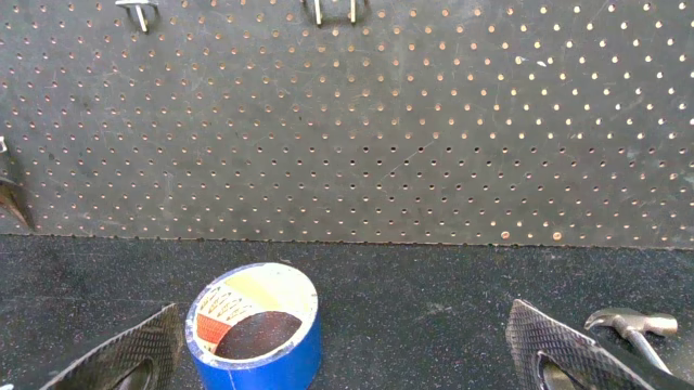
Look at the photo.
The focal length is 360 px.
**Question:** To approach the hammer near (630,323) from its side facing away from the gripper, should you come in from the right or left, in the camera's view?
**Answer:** right

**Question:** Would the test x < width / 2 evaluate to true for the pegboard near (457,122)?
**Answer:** no

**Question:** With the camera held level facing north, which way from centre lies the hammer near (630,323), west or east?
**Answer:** east

